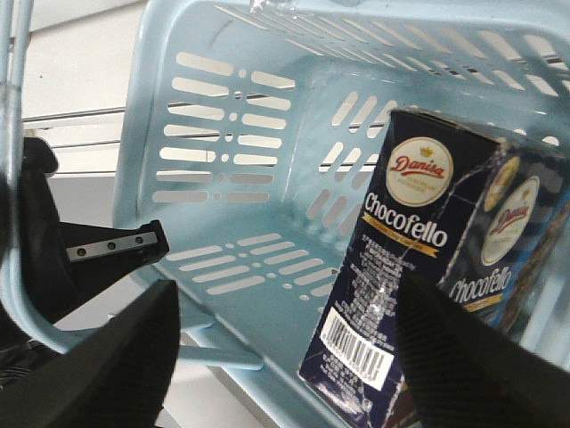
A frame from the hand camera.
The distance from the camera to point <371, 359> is 6.4 in.
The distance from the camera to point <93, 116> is 23.4 in.
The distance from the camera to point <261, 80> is 13.7 in.
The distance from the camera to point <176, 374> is 21.7 in.
